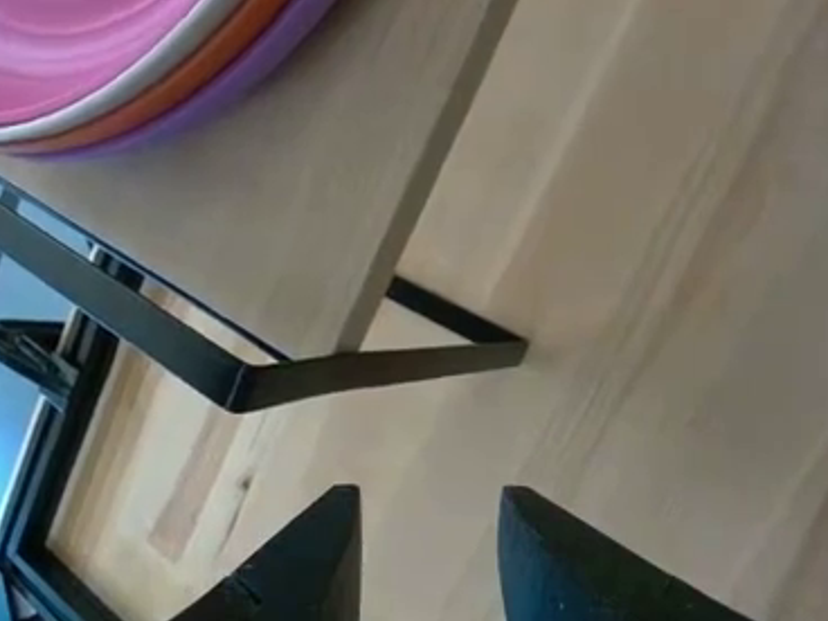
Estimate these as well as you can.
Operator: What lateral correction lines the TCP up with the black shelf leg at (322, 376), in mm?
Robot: 22 millimetres left to line up with the black shelf leg at (322, 376).
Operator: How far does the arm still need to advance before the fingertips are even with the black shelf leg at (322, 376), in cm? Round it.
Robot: Around 6 centimetres to go.
